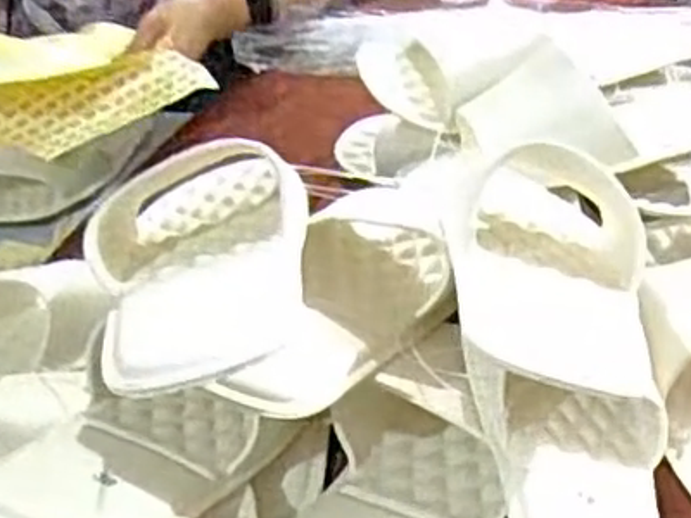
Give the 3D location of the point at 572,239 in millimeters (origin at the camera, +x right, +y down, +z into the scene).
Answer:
(130, -12, 572)

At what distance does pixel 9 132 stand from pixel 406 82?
34.2 cm

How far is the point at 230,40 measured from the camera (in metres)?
1.016

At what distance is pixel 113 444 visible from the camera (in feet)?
1.634

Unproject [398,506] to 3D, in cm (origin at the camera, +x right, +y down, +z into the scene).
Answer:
(2.6, 12.3, 49.9)

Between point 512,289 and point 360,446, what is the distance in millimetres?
124

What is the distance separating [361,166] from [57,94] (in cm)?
26.9

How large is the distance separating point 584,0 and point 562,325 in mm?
598

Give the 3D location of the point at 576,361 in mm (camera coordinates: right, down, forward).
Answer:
(111, 49, 476)

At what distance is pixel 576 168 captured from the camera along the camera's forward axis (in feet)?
1.721

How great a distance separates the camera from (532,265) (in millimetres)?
509

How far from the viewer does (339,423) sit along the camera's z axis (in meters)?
0.549

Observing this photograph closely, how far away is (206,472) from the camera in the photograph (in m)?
0.502

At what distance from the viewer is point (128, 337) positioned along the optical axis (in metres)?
0.463

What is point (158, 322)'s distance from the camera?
0.472 metres

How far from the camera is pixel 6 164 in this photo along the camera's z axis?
1.085 meters

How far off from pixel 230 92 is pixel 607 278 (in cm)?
51.7
